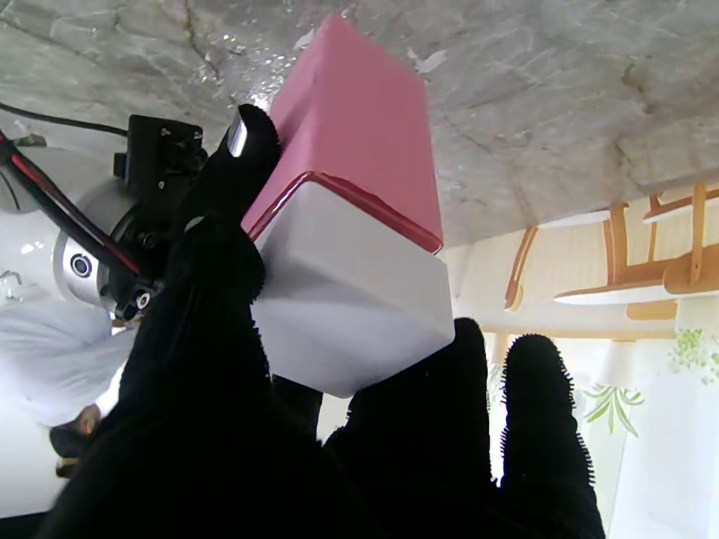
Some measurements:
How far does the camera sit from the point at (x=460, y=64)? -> 28.0 centimetres.
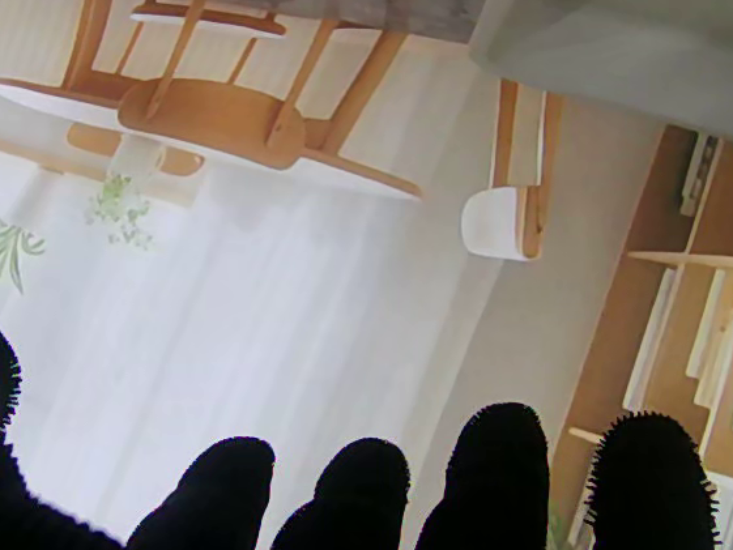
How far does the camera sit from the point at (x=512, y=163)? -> 48.4 centimetres.
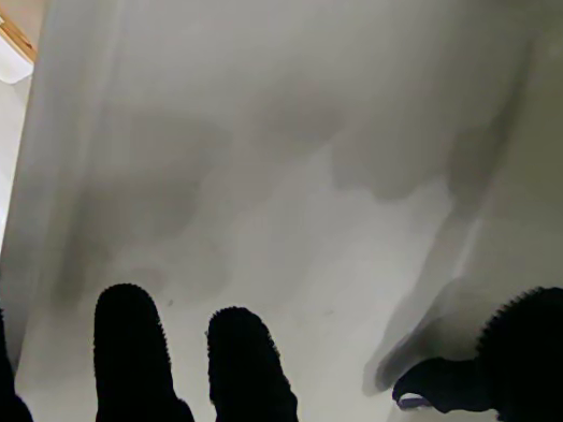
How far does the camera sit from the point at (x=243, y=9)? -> 19.3 centimetres.
